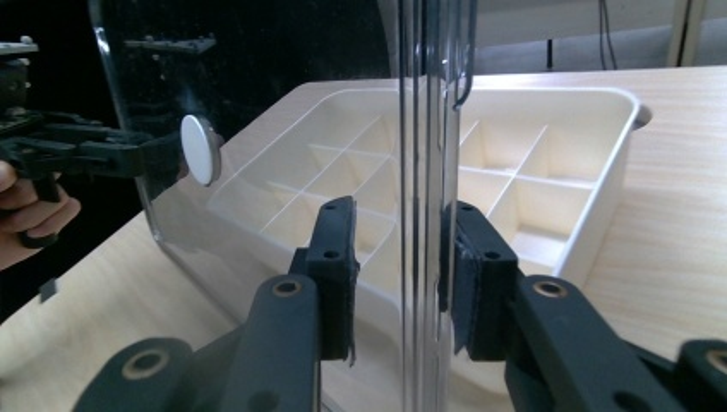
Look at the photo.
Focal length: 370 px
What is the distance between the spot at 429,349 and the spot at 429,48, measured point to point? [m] 0.068 m
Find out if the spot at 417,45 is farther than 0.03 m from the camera Yes
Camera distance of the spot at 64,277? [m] 0.502 m
